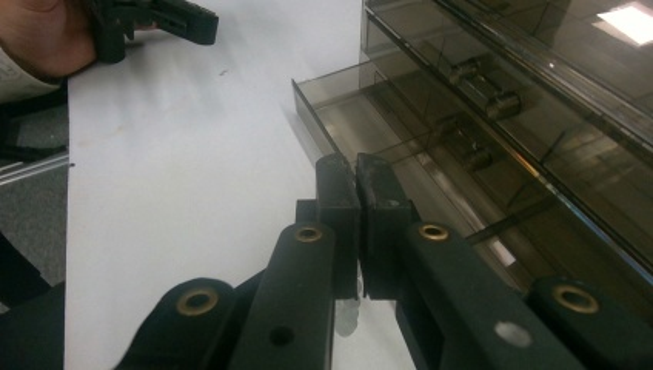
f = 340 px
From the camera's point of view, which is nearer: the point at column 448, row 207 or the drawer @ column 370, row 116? The point at column 448, row 207.
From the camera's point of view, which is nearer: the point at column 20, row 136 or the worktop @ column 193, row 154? The worktop @ column 193, row 154.
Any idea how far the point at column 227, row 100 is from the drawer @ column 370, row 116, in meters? Roughly 0.119 m.
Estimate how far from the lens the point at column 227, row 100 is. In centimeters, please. Roughly 27.7 cm.
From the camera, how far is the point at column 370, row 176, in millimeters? Roughly 90 mm.
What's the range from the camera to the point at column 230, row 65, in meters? Roughly 0.305 m.
